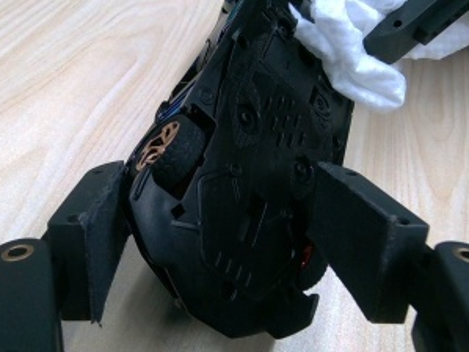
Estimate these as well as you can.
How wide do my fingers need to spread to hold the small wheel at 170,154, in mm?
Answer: 17 millimetres
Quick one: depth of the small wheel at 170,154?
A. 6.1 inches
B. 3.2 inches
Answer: B
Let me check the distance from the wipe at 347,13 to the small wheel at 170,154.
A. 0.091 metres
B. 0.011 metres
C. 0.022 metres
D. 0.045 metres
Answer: A
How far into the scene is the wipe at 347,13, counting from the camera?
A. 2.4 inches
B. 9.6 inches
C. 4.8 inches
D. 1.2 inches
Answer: C
